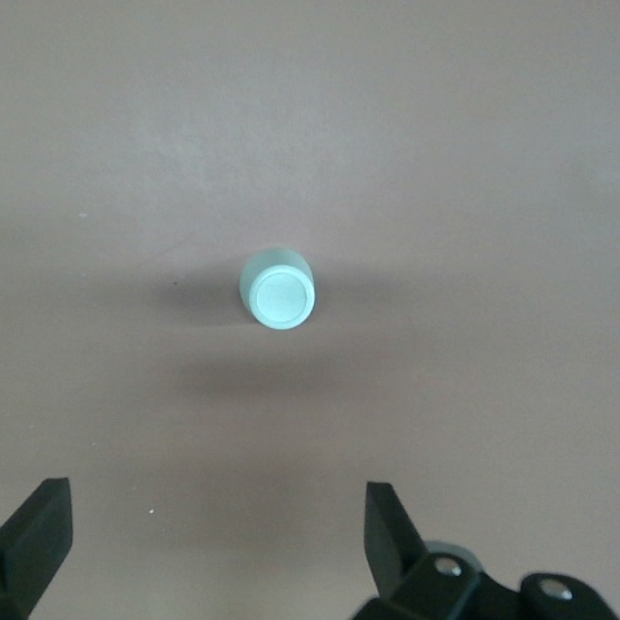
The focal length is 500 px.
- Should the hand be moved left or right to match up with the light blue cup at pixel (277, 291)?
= right
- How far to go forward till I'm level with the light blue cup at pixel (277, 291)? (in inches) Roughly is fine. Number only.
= 11
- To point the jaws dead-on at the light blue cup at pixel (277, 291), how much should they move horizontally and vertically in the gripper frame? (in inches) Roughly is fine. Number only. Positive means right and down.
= [1, -2]
